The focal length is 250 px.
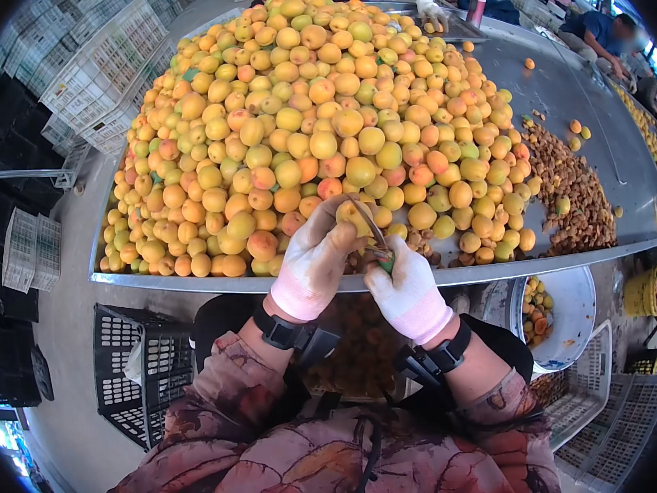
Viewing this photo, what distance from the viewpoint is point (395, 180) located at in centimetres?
40.9

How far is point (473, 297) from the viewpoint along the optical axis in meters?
0.726

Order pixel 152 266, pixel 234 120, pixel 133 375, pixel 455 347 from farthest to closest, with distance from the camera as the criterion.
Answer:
pixel 133 375 > pixel 152 266 > pixel 234 120 > pixel 455 347

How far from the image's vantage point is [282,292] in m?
0.265

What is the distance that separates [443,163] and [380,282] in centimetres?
23.7

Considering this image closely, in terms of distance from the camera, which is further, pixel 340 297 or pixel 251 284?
pixel 340 297

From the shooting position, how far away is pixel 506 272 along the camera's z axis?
33.6 centimetres

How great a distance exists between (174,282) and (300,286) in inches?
11.37

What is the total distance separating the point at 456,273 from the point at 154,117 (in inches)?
26.36

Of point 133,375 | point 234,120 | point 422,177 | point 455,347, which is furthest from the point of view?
point 133,375

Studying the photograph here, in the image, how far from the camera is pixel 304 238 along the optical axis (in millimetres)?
274

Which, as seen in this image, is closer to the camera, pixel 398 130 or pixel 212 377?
pixel 212 377

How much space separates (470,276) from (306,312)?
25.2 centimetres

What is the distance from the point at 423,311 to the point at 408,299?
0.071ft

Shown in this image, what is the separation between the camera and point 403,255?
255mm

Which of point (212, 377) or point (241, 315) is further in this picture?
point (241, 315)

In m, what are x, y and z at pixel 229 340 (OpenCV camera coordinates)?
(-0.120, 0.115, 0.275)

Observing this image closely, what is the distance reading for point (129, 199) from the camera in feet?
1.494

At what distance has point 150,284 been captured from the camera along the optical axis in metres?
0.401

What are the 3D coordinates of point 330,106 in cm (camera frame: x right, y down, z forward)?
(0.4, -23.4, 37.6)

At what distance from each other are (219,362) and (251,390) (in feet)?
0.167

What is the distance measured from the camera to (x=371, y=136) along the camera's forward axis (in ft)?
1.152

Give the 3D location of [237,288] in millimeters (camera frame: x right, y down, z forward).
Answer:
(-145, 67, 383)
